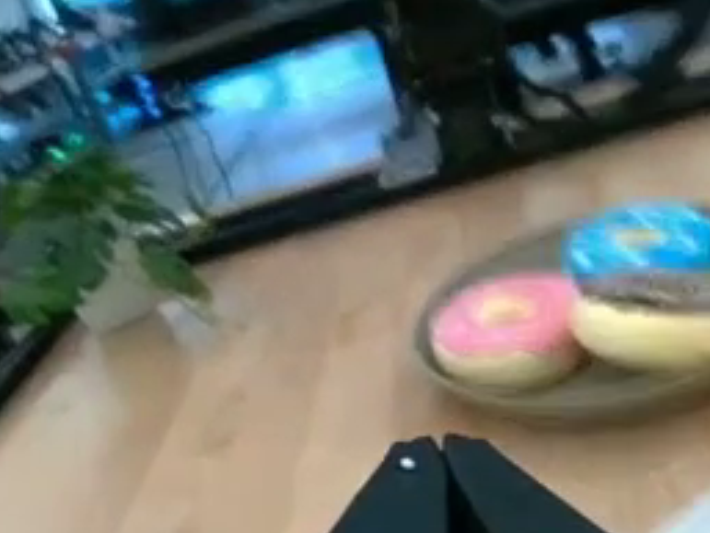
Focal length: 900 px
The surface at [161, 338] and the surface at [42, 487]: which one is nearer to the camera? The surface at [42, 487].
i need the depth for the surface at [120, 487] 48.2 centimetres.
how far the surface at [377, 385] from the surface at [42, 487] 20.4 centimetres.
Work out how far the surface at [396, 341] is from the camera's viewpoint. 53.5 centimetres.
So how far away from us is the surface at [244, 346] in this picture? 59.9 centimetres.
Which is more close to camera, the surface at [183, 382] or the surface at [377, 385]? The surface at [377, 385].
